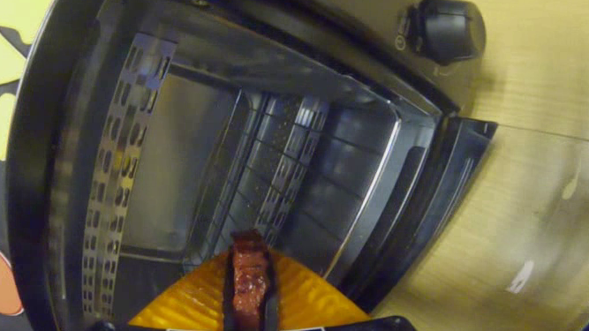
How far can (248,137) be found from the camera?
260mm

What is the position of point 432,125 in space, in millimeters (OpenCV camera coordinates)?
(67, -20, 124)

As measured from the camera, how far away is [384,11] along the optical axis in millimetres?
79

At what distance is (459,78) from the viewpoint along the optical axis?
0.116 metres

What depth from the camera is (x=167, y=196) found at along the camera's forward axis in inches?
11.05

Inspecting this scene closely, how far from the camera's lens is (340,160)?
0.171 metres

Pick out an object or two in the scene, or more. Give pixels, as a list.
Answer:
- reddish-brown food [251,283]
- open toaster oven [242,110]

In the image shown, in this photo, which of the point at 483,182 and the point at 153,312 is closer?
the point at 153,312

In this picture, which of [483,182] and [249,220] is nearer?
[483,182]

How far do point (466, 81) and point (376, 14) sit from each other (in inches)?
2.96

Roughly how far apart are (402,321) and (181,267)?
0.276 metres

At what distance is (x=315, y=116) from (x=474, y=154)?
0.110 metres

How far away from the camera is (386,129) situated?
0.146 metres

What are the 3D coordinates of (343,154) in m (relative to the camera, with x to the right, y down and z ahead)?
(0.030, -0.007, 0.171)

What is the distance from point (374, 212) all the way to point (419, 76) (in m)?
0.079

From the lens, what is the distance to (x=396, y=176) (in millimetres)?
136

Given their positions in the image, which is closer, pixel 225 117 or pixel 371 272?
pixel 371 272

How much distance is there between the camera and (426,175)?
12.6cm
